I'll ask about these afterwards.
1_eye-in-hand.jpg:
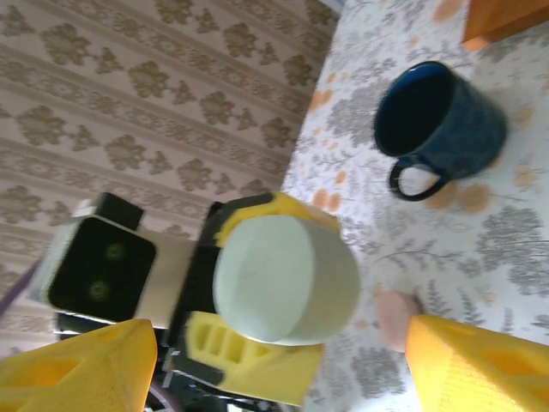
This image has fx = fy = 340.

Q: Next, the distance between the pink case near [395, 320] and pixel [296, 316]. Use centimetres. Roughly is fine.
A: They're about 27cm apart.
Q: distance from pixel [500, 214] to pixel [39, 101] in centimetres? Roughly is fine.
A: Straight line: 67cm.
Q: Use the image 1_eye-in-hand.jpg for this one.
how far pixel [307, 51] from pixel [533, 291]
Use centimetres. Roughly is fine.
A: I'd say 63cm.
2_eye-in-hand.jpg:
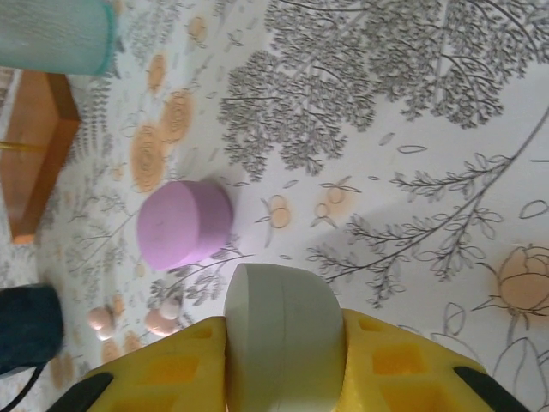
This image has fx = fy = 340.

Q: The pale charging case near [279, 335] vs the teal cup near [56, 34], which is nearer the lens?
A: That's the pale charging case.
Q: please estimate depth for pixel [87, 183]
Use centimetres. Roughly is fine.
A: Close to 29cm.
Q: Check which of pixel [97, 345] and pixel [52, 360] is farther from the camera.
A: Pixel [52, 360] is more distant.
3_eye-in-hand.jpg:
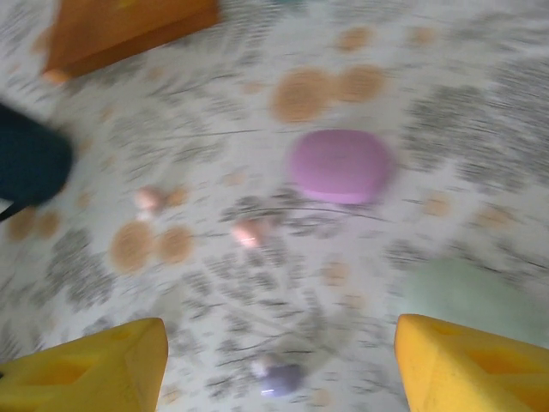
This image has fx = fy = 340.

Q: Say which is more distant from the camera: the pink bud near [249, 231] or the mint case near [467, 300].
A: Probably the pink bud.
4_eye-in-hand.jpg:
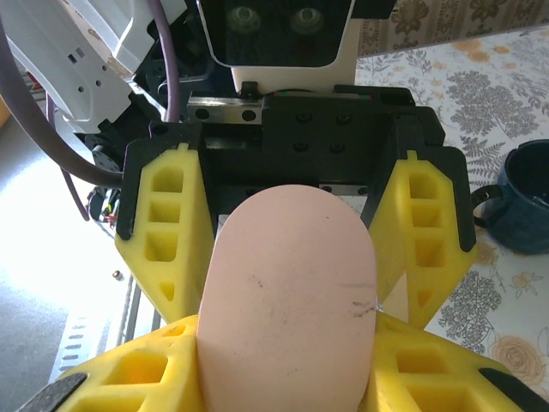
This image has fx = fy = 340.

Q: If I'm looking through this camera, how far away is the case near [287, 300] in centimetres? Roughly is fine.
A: Roughly 7cm.
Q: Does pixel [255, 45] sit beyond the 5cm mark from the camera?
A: Yes
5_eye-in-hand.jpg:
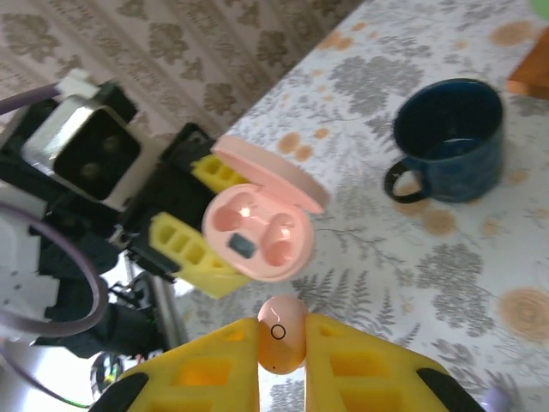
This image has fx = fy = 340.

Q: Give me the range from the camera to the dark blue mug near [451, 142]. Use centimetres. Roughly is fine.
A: Maybe 35cm.
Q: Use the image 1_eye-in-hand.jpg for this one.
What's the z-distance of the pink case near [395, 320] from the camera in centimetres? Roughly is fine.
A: Roughly 33cm.
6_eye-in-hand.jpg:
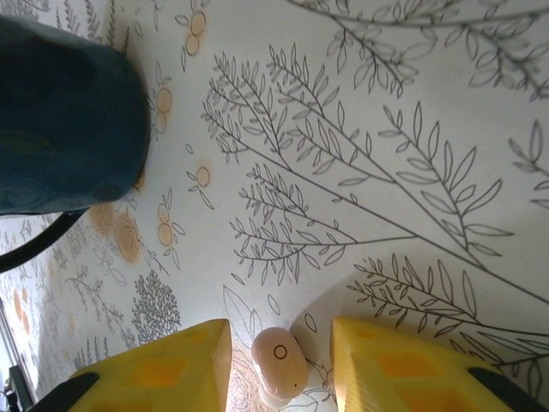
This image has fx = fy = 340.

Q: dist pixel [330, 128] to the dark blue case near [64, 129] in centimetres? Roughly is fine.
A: About 11cm, straight-line.
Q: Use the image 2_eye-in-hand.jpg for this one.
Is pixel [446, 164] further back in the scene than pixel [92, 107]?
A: No
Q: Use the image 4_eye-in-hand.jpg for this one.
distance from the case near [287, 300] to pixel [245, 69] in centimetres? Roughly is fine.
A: Best guess: 10cm.
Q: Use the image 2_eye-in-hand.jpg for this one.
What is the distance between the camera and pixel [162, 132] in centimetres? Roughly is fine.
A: Depth: 21cm.
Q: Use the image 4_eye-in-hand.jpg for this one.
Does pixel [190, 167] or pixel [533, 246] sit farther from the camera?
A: Pixel [533, 246] is deeper.
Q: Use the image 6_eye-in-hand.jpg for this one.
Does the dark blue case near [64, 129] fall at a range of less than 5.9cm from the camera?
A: No
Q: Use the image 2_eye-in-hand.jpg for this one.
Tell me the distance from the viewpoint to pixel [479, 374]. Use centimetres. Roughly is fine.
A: Roughly 6cm.
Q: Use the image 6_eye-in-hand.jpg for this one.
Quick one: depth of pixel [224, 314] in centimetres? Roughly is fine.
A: 13cm.
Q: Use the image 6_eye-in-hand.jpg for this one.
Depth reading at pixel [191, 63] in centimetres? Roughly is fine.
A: It's roughly 13cm from the lens.
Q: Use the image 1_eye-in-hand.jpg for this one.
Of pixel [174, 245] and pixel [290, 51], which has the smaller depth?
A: Pixel [174, 245], by the look of it.
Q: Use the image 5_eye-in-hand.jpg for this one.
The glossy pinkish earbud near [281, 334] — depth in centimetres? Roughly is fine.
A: Around 9cm.
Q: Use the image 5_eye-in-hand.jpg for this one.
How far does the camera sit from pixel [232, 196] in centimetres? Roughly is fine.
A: Somewhere near 17cm.
